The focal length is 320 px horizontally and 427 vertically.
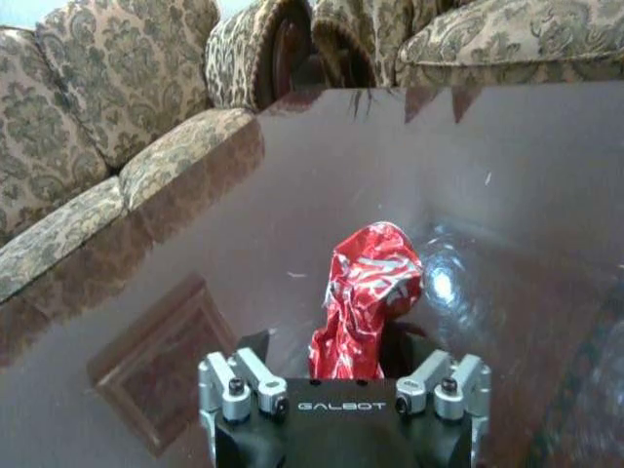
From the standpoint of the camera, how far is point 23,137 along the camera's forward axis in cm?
130.7

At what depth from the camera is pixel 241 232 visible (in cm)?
42.9

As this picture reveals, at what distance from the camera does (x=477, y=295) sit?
0.718 ft

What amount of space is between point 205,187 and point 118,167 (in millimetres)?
1124

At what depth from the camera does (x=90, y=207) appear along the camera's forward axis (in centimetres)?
108.7

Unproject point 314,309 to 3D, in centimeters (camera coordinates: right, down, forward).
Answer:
(0.0, 4.5, 27.2)

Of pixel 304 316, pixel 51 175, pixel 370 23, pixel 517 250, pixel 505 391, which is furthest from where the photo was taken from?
pixel 51 175

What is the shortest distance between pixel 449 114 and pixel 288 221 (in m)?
0.238

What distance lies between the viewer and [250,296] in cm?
32.4

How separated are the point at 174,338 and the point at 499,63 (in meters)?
0.829

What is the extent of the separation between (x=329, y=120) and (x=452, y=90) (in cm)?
22.0

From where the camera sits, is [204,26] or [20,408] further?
[204,26]

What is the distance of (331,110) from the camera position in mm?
636

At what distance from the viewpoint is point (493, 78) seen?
0.769 metres

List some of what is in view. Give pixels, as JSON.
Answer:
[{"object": "crumpled red foil wrapper", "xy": [370, 298]}]

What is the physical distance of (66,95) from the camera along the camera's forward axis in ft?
4.499

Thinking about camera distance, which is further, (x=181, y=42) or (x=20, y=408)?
(x=181, y=42)

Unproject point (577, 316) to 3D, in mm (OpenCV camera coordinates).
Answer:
(154, 33, 183)
